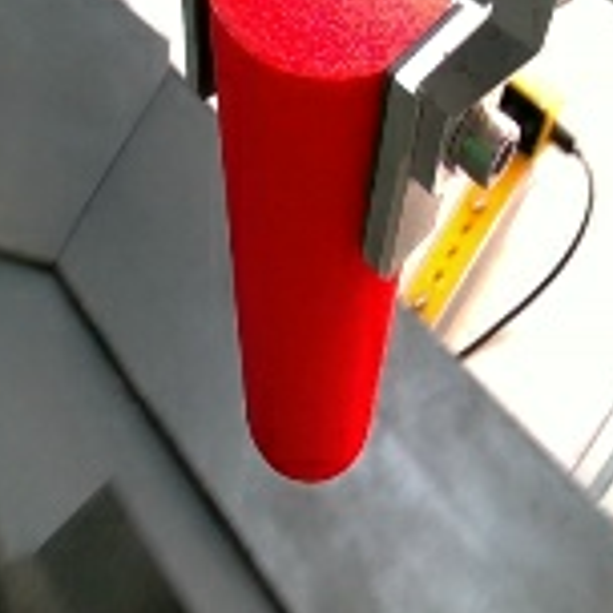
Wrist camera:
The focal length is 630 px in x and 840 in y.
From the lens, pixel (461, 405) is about 0.47 m away.
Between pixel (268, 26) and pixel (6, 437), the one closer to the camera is pixel (268, 26).
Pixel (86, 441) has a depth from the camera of 0.37 m.
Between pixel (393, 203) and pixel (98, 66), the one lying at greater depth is pixel (98, 66).
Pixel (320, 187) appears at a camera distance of 0.13 m.
